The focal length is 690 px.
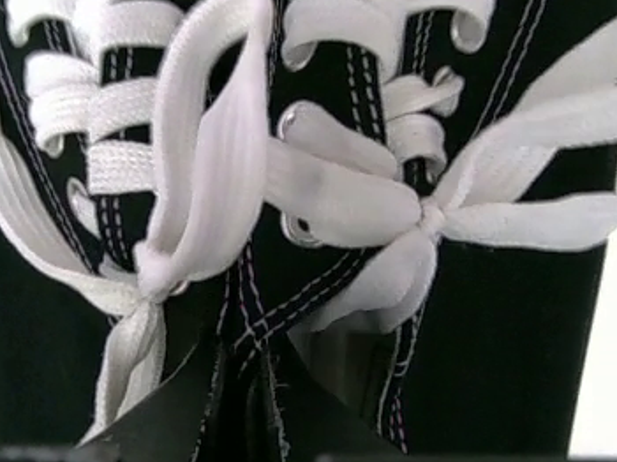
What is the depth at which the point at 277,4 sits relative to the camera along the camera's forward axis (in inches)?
5.72

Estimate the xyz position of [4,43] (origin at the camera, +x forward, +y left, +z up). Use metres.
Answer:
(0.155, 0.070, 0.043)

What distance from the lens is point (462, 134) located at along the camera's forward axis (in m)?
0.153

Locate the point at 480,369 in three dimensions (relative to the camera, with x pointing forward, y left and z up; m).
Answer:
(0.158, -0.038, -0.031)

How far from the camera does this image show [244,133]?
0.122m

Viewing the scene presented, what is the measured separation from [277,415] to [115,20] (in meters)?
0.093

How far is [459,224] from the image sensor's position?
0.141m

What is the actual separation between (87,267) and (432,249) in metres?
0.072

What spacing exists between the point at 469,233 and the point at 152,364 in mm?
69

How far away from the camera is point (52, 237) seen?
14.5 cm

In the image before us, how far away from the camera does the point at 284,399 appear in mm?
99

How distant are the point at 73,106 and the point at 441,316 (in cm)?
9.2

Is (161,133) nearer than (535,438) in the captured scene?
Yes

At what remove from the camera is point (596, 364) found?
0.201 m

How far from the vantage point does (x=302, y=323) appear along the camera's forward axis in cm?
13.7

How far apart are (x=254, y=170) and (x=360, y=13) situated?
41mm

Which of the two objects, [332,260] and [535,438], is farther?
[535,438]

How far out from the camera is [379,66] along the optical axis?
0.462ft

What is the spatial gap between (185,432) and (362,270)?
60mm

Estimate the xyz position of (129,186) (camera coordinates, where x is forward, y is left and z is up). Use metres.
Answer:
(0.138, 0.036, 0.009)
